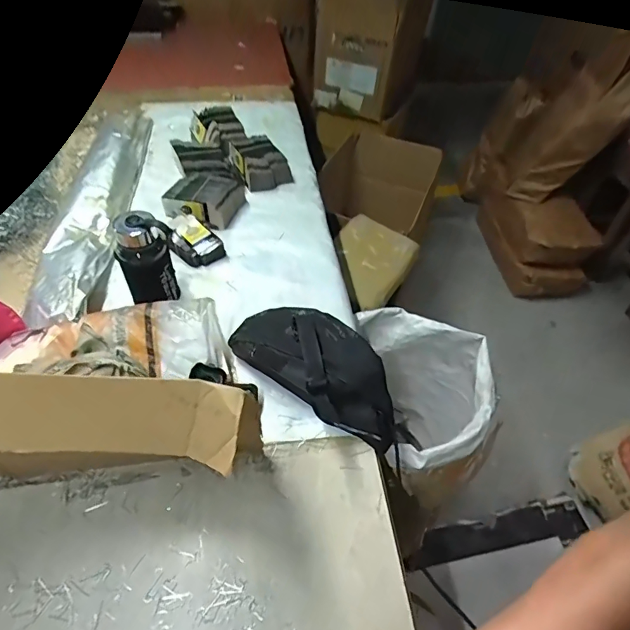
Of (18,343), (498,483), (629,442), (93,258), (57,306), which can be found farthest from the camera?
(498,483)

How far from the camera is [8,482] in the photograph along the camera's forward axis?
1.944 ft

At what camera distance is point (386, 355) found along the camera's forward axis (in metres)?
1.074

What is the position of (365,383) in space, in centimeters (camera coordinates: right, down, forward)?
(7.3, 9.8, 62.1)

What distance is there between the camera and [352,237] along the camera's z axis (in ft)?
4.101

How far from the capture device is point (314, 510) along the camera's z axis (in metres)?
0.566

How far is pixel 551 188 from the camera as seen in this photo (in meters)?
2.080

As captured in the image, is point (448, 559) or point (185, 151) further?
point (448, 559)

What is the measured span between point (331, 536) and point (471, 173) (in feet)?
6.149

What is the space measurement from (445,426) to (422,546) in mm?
370

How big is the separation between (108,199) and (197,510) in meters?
0.679

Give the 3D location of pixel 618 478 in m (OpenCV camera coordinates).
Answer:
(0.828, 0.447, 1.175)

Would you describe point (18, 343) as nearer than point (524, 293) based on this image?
Yes

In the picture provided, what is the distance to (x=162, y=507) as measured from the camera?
1.883ft

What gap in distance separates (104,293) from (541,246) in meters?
1.682

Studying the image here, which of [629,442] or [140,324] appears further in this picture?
[629,442]

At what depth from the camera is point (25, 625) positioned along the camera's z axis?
49.0cm

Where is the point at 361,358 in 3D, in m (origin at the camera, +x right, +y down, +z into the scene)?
(0.069, 0.064, 0.638)

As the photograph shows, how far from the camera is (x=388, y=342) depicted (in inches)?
37.54

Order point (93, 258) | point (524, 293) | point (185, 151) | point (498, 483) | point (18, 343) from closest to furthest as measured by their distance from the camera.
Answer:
point (18, 343)
point (93, 258)
point (185, 151)
point (498, 483)
point (524, 293)

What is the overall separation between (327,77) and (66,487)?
5.536 feet

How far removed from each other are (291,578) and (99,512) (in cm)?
26.7

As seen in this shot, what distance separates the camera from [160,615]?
497mm
